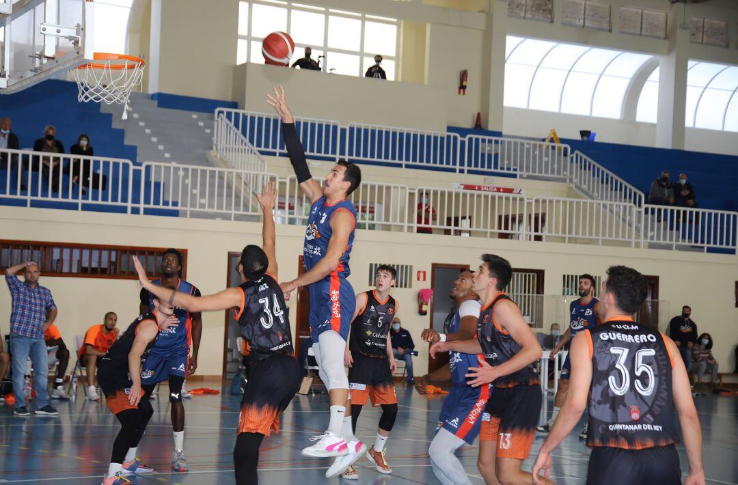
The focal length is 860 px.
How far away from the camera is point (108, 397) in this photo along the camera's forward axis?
732 cm

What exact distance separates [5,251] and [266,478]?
32.9 ft

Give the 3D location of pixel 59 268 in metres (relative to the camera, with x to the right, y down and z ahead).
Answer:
(-5.81, 0.49, 16.20)

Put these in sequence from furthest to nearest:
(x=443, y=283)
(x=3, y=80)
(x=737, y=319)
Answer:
(x=443, y=283) > (x=737, y=319) > (x=3, y=80)

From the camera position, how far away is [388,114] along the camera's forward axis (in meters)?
25.3

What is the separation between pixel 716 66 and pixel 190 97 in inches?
772

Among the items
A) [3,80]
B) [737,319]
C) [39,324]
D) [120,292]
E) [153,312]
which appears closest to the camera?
[153,312]

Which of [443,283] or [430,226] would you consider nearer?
[430,226]

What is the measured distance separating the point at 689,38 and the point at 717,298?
12218mm

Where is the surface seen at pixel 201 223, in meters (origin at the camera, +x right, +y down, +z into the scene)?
(-3.33, -0.39, 17.16)

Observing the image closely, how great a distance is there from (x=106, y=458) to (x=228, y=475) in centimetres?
150

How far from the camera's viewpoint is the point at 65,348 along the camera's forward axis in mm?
14141

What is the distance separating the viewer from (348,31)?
27438 millimetres

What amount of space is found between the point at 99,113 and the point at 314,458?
14.6m

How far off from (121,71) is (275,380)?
9466mm

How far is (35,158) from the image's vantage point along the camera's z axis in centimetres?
1756

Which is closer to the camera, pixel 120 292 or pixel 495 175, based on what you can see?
pixel 120 292

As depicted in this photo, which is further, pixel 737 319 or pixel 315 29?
pixel 315 29

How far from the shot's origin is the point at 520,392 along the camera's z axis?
618 centimetres

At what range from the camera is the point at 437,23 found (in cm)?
2730

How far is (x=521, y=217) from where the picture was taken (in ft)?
78.1

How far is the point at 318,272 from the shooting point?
631 cm

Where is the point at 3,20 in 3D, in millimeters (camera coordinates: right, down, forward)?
(-3855, -2340, 9125)
